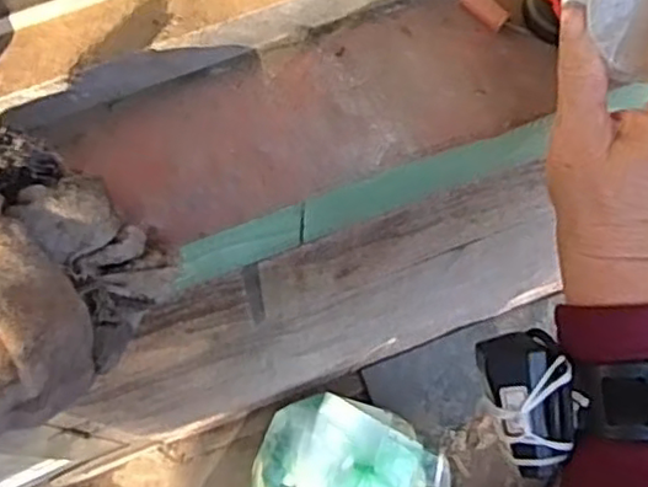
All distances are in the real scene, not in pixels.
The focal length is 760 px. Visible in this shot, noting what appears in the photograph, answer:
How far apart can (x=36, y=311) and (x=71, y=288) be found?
0.066ft

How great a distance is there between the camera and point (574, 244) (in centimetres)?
37.9

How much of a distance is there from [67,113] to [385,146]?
17.6cm

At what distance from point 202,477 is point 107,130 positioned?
3.358 ft

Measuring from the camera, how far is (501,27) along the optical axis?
445 millimetres

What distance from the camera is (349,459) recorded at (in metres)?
1.156

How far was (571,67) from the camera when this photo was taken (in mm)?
357

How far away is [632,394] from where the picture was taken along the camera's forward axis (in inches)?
14.60

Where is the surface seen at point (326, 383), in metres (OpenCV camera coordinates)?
(0.003, 0.239, 1.318)

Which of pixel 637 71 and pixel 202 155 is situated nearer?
pixel 637 71

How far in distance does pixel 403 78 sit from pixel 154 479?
106.9 centimetres

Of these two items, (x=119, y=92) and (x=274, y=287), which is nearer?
(x=119, y=92)

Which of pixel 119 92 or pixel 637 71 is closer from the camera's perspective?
pixel 637 71

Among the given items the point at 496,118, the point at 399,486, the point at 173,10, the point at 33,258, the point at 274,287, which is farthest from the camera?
the point at 399,486

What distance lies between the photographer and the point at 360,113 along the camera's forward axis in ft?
1.411

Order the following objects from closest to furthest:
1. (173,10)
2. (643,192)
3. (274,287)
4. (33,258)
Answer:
(33,258)
(643,192)
(173,10)
(274,287)

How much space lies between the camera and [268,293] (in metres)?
0.599

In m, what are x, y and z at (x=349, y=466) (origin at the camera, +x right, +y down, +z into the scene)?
(0.037, 0.334, 1.153)

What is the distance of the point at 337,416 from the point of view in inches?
46.39

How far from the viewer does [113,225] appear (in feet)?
1.128

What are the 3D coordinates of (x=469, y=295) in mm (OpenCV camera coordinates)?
(180, 65, 973)

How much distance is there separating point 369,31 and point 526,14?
0.093 metres
